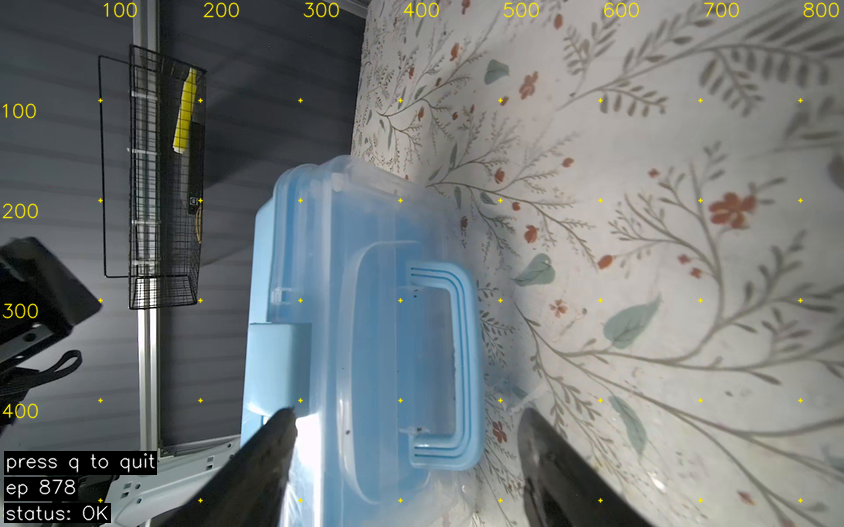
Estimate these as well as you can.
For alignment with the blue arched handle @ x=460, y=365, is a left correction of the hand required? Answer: no
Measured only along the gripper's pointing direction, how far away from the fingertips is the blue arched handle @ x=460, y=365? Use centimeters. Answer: roughly 6.8 cm
